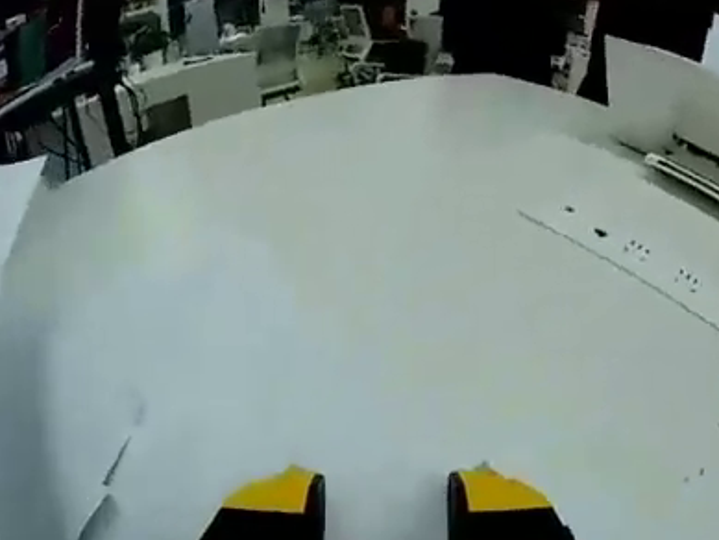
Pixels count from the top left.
farther from viewpoint the spot at [97, 270] vs the long white power strip at [681, 283]	the spot at [97, 270]
sensor-to-spot at [342, 282] distance	0.203 meters
nearer to lens (the spot at [272, 130] / the spot at [501, 293])	the spot at [501, 293]
larger camera distance the spot at [498, 239] or the spot at [390, 165]	the spot at [390, 165]
the spot at [152, 176] depth (from camera)	0.361 meters
